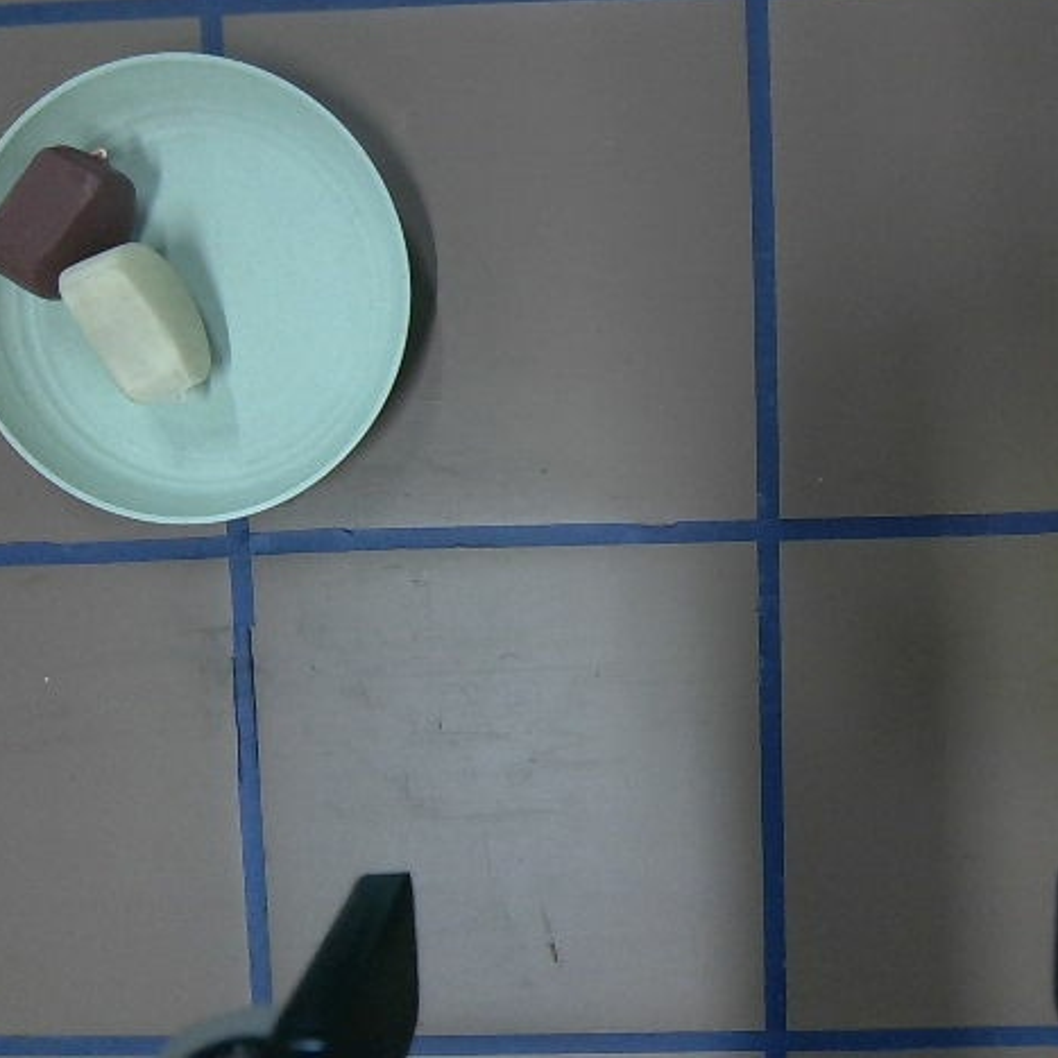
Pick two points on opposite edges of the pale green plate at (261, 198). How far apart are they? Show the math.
Real size ≈ 19.9 cm
Opposite edges: (181, 55), (181, 522)
Apparent size = 522 − 55 = 467 px
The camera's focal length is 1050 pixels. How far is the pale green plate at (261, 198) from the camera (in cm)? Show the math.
Distance from the camera = focal length × real size ÷ apparent size = 1050 × 19.9 ÷ 467 = 44.7 cm
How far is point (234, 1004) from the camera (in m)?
0.495
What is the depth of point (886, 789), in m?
0.480
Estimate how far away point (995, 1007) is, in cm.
48.5
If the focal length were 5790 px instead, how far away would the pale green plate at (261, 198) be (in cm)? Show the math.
Distance from the camera = focal length × real size ÷ apparent size = 5790 × 19.9 ÷ 467 = 246.7 cm
